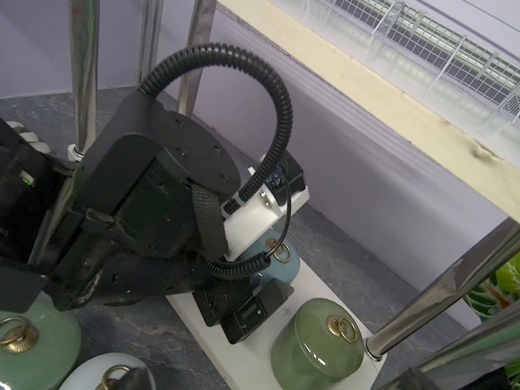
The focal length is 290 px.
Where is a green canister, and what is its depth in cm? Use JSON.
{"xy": [317, 346], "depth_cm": 27.5}
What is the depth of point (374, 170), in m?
0.605
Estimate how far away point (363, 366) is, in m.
0.376
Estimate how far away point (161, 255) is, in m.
0.155
